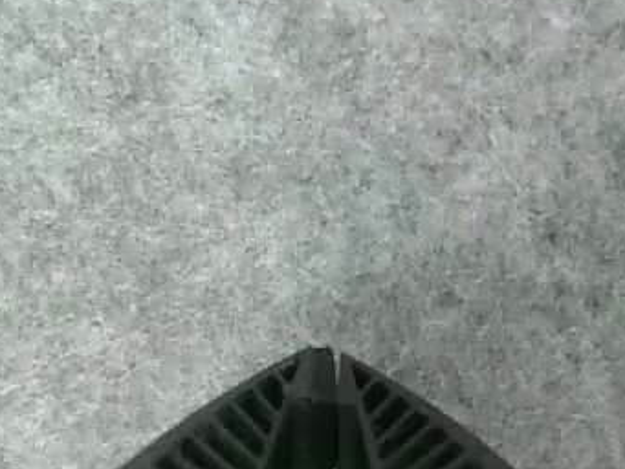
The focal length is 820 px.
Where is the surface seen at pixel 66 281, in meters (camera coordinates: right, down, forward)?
(-0.040, 0.008, 0.141)

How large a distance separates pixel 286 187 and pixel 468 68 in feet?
0.118

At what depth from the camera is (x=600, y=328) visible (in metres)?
0.127

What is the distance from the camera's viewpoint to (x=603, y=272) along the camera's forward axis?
0.128 metres

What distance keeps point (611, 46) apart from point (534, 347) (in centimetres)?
5.1

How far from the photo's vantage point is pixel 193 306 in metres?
0.137

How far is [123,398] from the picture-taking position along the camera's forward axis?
0.449 feet

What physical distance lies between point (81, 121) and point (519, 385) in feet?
0.279

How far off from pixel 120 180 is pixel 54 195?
0.037 ft

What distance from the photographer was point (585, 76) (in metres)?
0.132

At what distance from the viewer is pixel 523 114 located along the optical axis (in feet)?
0.436

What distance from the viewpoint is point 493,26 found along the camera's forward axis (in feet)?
0.445

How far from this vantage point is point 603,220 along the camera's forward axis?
0.129 meters

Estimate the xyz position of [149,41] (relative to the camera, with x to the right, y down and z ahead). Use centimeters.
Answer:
(-2.8, -3.3, 14.4)

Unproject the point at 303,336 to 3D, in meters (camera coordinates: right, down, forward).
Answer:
(-0.001, 0.016, 0.133)

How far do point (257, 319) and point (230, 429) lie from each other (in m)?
0.028

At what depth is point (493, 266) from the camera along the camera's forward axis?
0.131 m
